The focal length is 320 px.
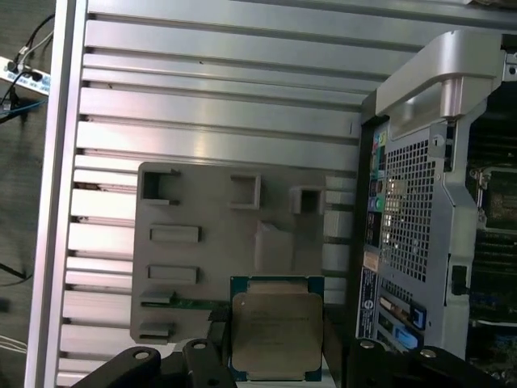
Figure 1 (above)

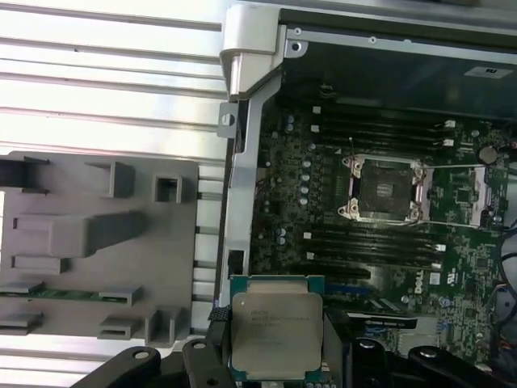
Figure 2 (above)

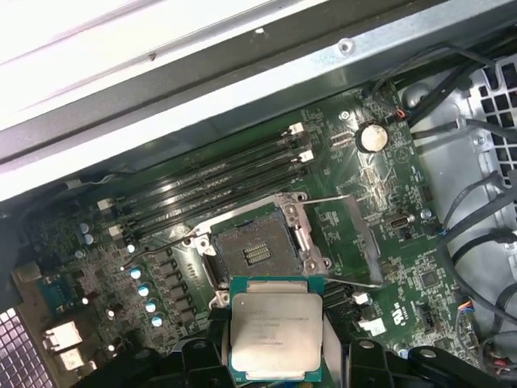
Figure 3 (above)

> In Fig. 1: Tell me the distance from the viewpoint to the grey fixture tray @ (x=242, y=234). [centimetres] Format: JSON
{"result_cm": 37.0}
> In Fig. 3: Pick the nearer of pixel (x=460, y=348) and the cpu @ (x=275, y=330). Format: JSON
{"result": "cpu @ (x=275, y=330)"}
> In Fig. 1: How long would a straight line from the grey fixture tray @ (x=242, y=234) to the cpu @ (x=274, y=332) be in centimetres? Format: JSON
{"result_cm": 22.8}
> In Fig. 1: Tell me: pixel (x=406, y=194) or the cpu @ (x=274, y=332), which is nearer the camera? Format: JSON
{"result": "cpu @ (x=274, y=332)"}
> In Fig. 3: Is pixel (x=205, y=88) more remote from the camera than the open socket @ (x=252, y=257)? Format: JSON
{"result": false}
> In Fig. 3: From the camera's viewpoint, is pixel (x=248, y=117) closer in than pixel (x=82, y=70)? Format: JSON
{"result": true}
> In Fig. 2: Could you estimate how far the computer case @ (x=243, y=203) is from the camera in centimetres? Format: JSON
{"result_cm": 20.7}
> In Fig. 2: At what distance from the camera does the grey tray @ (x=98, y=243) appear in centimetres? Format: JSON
{"result_cm": 25.2}
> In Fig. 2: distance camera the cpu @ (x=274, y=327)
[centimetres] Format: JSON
{"result_cm": 14.5}
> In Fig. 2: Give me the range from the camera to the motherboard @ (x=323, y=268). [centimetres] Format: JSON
{"result_cm": 36.0}
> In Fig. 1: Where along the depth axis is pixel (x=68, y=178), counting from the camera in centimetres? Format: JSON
{"result_cm": 36.9}
